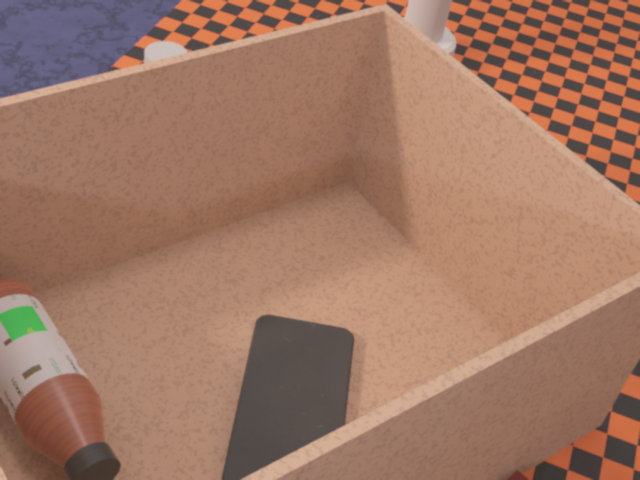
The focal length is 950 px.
- Tell me how far into the scene the bottle at [50, 389] sits, measured from the camera. I need it in millimeters.
- 559 millimeters
- What's the length of the vector from pixel [639, 237] to the bottle at [50, 389]? I need it in millimeters.
- 365 millimeters
- What is the direct line distance between pixel [458, 293] and pixel [567, 177]? I need it in millimeters.
- 162 millimeters
- Judging from the image, how far is pixel [206, 376] from pixel [596, 398]? I need it in millimeters.
- 259 millimeters
- Pixel [567, 177] is how far from the camera? I need it in millimeters.
- 606 millimeters
